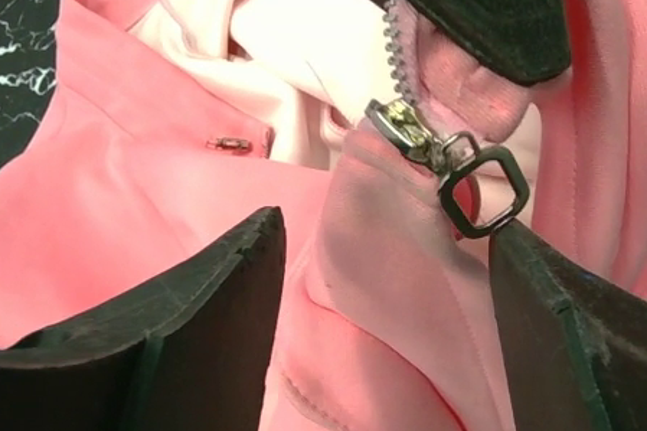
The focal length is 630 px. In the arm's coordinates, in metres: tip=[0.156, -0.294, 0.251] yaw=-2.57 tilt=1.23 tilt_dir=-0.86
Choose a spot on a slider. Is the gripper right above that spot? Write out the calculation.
Slider: pixel (405, 127)
Going straight down, the gripper lands at: (383, 222)
Offset right in the image ≈ 0.017 m
Offset up in the image ≈ 0.012 m
Image right, in the arm's axes = (cos(yaw), sin(yaw)) = (cos(-2.57), sin(-2.57)) = (-0.841, -0.541)
Image up, in the arm's axes = (-sin(yaw), cos(yaw)) = (0.541, -0.841)
Move = offset right × image right + offset up × image up = 0.017 × (-0.841, -0.541) + 0.012 × (0.541, -0.841) = (-0.008, -0.019) m
New position = tip + move = (0.156, -0.294) + (-0.008, -0.019) = (0.148, -0.313) m
Length of the move = √((-0.008)² + (-0.019)²) = 0.021 m
Lined up (within 0.02 m)? 0.021 ≥ 0.02, so no
